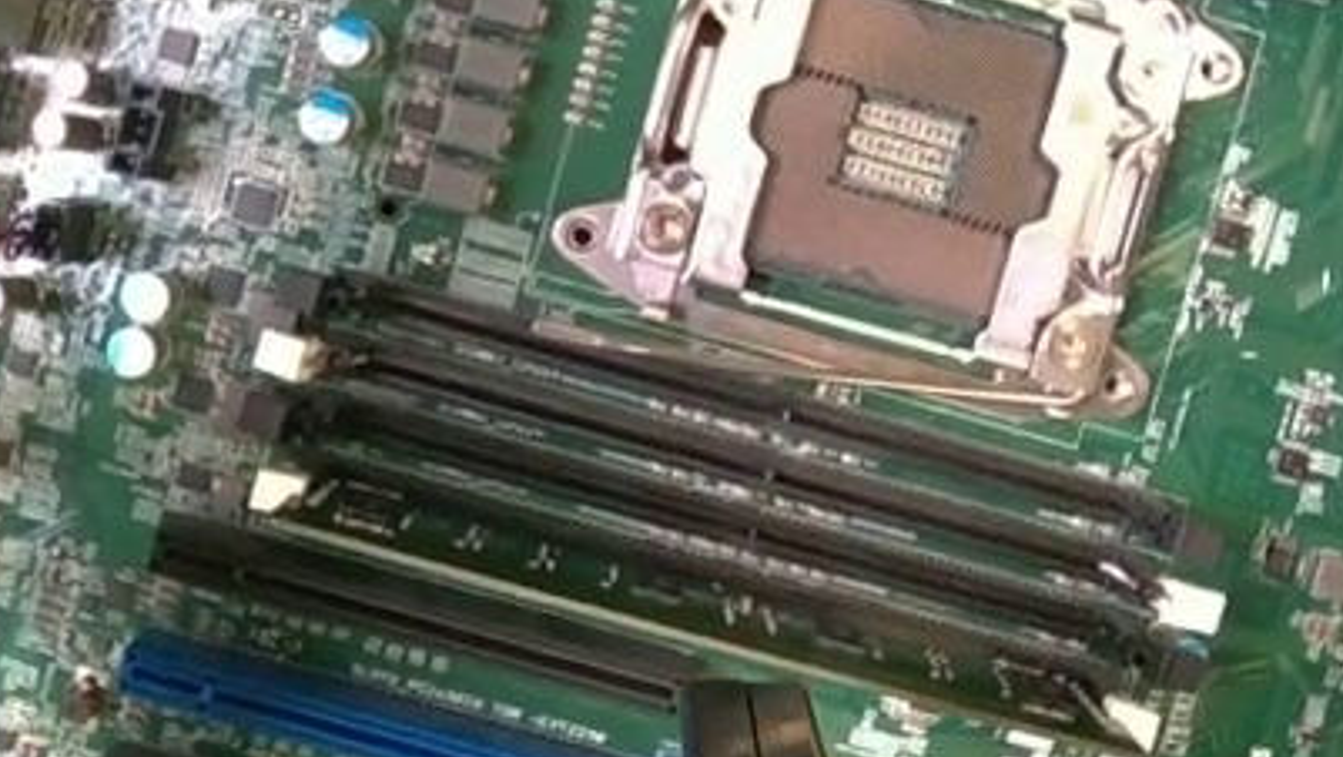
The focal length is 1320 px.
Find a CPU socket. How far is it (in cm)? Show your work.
Position in the image: (912, 122)
Endpoints: (657, 83), (1144, 221)
Size in pixels = √((1144 - 657)² + (221 - 83)²) = 506 px
Actual size ≈ 8.4 cm
Depth = focal length · actual size / size in pixels = 1320 · 8.4 / 506 = 21.9 cm
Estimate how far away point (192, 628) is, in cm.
22.4
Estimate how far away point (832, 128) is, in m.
0.22
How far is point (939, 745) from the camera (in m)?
0.23
